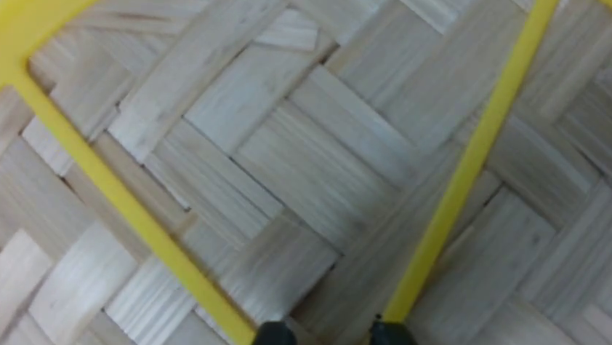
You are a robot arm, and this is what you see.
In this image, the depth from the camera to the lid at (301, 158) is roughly 141 mm.
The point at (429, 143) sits 138 mm from the camera.
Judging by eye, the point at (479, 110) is 138 mm from the camera.
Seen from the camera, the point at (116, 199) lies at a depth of 145 mm.
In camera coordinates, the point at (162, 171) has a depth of 145 mm.
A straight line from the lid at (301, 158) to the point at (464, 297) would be 45 mm long.
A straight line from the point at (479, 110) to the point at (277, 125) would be 43 mm long.
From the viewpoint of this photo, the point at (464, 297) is 133 mm away.
